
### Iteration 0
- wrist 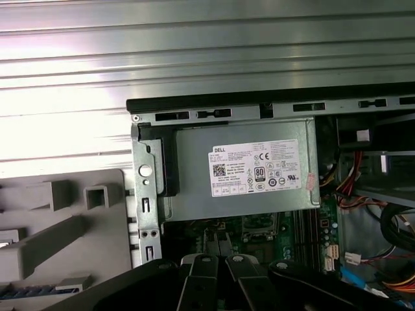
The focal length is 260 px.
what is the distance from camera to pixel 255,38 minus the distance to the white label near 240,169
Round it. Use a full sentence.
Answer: Behind the white label near 240,169, at a greater camera distance, sits pixel 255,38, by 15 centimeters.

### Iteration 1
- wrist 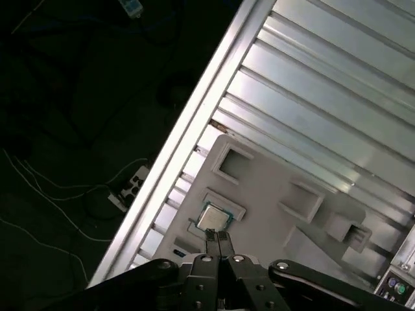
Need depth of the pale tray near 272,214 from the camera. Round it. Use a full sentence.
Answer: From the lens, the pale tray near 272,214 is about 33 centimeters away.
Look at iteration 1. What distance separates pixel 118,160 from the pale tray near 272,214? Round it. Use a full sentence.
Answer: The Euclidean distance from pixel 118,160 to the pale tray near 272,214 measures 99 centimeters.

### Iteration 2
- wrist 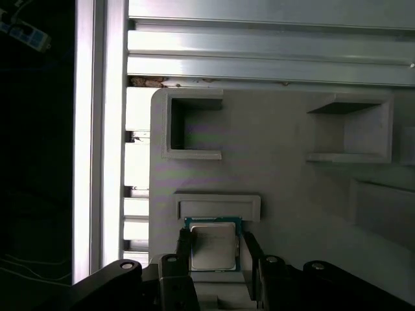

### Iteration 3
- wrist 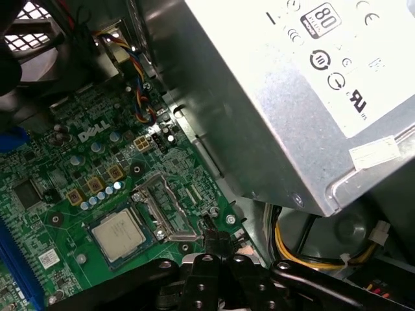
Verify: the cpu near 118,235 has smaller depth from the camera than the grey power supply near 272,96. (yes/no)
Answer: no
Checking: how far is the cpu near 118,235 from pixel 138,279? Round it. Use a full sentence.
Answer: Going straight from the cpu near 118,235 to pixel 138,279 covers 12 centimeters.
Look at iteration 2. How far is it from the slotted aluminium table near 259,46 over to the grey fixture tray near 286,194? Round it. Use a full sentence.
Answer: The vector from the slotted aluminium table near 259,46 to the grey fixture tray near 286,194 has a length of 11 centimeters.
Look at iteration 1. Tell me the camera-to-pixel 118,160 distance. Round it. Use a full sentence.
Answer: Measured from the camera, pixel 118,160 is 119 centimeters away.
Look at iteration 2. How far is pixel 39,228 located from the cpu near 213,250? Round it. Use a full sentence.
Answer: Measured in 3D, the distance from pixel 39,228 to the cpu near 213,250 is 112 centimeters.
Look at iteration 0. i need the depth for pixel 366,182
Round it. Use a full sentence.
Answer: Seen from the camera, pixel 366,182 lies at a depth of 37 centimeters.
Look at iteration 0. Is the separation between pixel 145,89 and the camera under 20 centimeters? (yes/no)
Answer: no
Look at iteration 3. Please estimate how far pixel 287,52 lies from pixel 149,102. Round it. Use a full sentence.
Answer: distance from pixel 287,52 to pixel 149,102 is roughly 15 centimeters
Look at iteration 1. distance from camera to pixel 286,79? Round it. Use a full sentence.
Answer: The z-distance from the camera to pixel 286,79 is 33 centimeters.
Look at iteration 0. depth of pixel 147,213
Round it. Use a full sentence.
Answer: From the lens, pixel 147,213 is about 20 centimeters away.
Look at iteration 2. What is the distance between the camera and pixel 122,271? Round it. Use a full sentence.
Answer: Pixel 122,271 has a depth from the camera of 10 centimeters.
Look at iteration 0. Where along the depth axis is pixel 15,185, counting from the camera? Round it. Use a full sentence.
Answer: Relative to the camera, pixel 15,185 sits at a depth of 36 centimeters.
